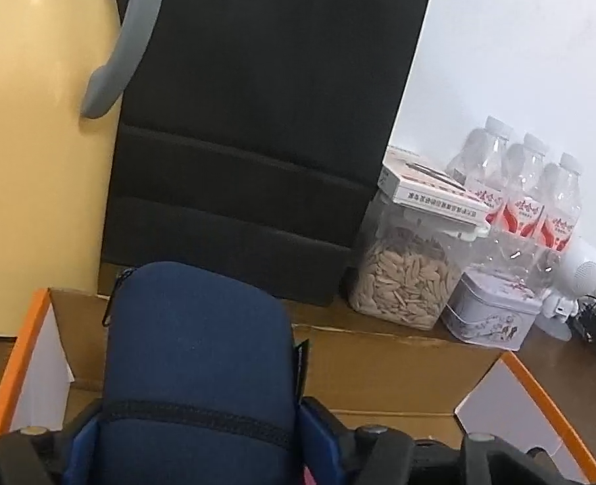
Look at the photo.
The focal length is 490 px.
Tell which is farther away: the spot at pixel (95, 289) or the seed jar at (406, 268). The seed jar at (406, 268)
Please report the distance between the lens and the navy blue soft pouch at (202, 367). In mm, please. 132mm
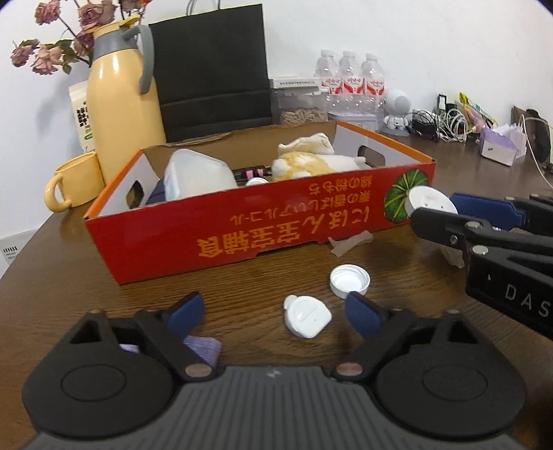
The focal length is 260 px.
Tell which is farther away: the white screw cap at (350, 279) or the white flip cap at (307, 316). The white screw cap
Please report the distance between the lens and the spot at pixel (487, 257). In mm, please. 74mm
